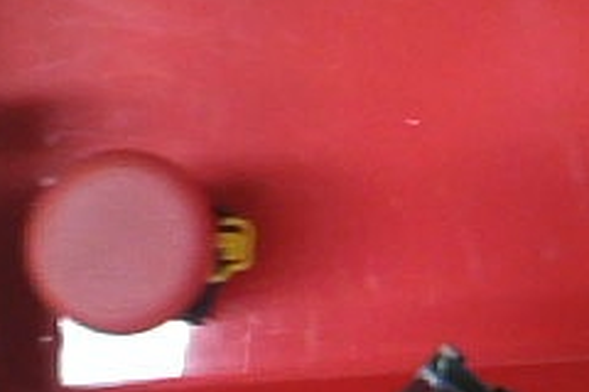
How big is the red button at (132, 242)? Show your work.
Real size: about 3.8 cm
Edges: (25, 242), (212, 242)
Apparent size = 212 - 25 = 187 px
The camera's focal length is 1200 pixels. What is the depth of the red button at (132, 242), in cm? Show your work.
Depth = focal length * real size / apparent size = 1200 * 3.8 / 187 = 24.4 cm
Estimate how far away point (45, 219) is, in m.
0.247
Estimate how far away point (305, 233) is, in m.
0.322
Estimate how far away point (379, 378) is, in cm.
31.4
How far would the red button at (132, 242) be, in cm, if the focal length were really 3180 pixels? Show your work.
Depth = focal length * real size / apparent size = 3180 * 3.8 / 187 = 64.6 cm
